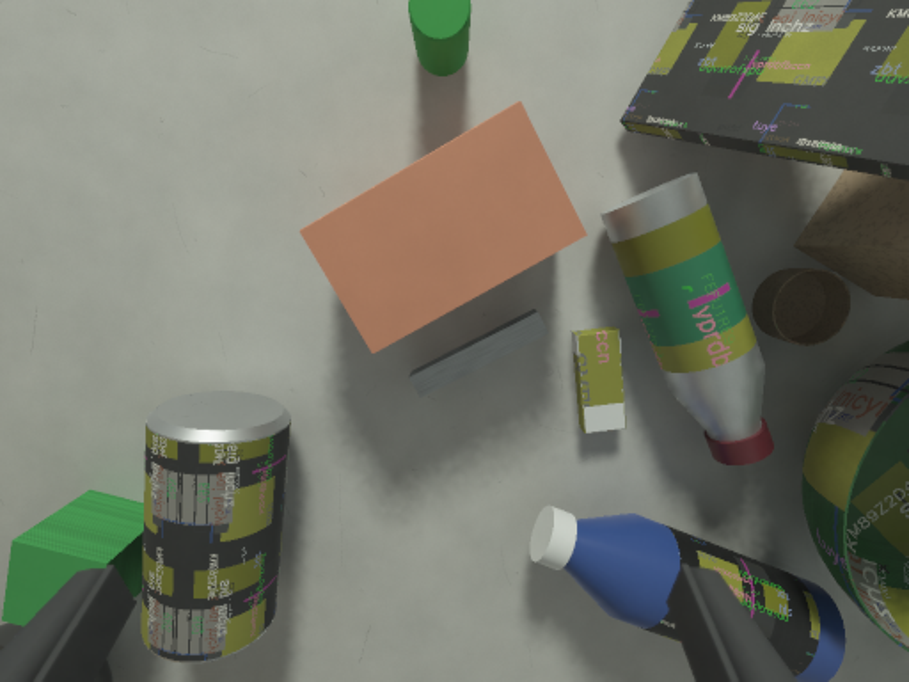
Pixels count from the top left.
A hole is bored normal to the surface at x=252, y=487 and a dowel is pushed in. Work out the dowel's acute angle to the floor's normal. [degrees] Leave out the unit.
51
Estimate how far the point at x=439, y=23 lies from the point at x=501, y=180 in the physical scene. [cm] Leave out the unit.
7.2
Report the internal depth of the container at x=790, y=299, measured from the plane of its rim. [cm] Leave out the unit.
1.6
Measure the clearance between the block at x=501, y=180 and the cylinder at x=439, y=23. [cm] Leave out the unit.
3.8
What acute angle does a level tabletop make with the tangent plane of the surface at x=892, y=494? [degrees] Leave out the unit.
0
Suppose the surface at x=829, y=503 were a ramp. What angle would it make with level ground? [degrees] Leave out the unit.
86
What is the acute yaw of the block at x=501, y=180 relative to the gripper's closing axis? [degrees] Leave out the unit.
29
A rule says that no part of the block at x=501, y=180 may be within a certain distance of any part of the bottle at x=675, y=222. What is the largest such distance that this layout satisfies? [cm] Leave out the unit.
1.9
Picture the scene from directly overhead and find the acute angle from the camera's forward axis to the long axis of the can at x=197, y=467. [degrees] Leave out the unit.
7
